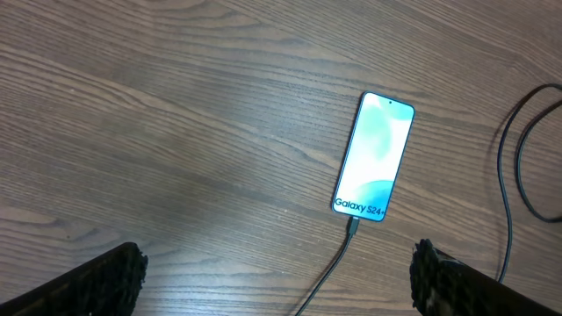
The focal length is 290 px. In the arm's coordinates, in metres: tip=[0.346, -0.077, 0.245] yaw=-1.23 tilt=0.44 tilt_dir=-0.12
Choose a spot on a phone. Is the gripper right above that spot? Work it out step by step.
Phone: pixel (385, 115)
Going straight down, the gripper lands at: (237, 172)
Error right in the image ~ 0.184 m
Error up in the image ~ 0.071 m
Image right, in the arm's axes = (cos(yaw), sin(yaw)) = (cos(-1.23), sin(-1.23)) = (0.334, -0.942)
Image up, in the arm's axes = (-sin(yaw), cos(yaw)) = (0.942, 0.334)
Move = error right * image right + error up * image up = 0.184 * (0.334, -0.942) + 0.071 * (0.942, 0.334) = (0.128, -0.150) m
Target = tip + move = (0.346, -0.077) + (0.128, -0.150) = (0.474, -0.227) m
Distance to move = sqrt(0.128**2 + (-0.150)**2) = 0.197 m
Lined up (within 0.02 m)? 0.197 >= 0.02, so no
